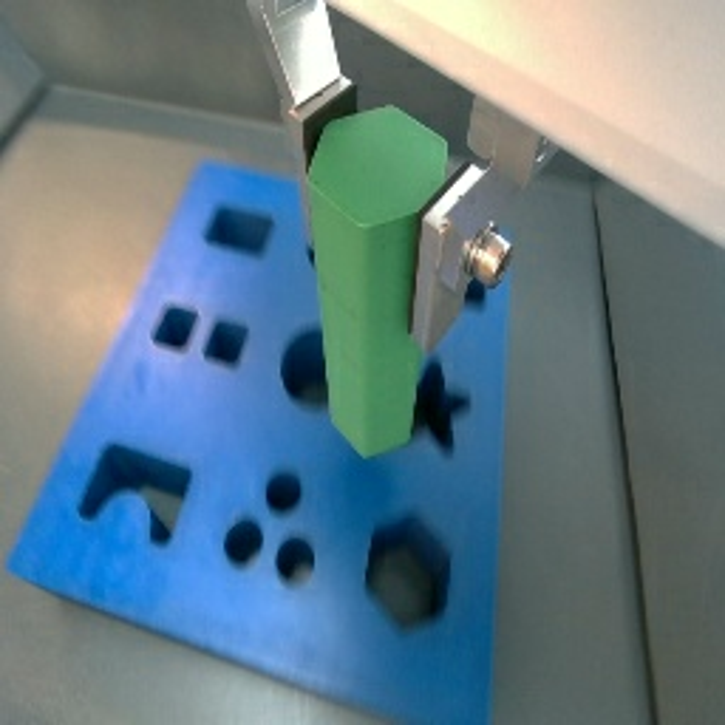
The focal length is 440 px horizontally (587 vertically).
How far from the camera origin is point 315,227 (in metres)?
0.12

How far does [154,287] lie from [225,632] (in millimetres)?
163

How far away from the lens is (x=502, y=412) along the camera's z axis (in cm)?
24.8

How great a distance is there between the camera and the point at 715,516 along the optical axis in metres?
0.24

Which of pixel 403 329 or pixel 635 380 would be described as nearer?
pixel 403 329

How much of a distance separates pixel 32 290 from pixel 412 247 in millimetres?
342

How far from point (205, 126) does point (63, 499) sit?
0.30 m

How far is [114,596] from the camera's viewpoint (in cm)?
20.1

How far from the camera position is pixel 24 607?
24.4 cm

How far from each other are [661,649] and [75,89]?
584 mm

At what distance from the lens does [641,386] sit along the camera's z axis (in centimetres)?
29.3

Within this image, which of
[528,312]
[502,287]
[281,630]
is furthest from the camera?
[528,312]

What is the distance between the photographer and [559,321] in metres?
0.34

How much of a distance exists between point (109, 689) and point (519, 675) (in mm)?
219

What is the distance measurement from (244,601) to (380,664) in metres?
0.07

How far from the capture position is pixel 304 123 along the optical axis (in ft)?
0.40

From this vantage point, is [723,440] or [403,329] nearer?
[403,329]

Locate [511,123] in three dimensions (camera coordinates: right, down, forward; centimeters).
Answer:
(3.5, -4.0, 9.8)

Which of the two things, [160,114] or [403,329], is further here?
[160,114]

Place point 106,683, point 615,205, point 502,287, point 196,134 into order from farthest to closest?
1. point 196,134
2. point 615,205
3. point 502,287
4. point 106,683

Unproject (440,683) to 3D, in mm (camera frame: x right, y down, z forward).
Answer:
(38, 106, 192)

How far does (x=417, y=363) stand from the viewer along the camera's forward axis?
0.502 ft

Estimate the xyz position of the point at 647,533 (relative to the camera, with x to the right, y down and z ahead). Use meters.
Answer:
(0.173, 0.076, 0.258)
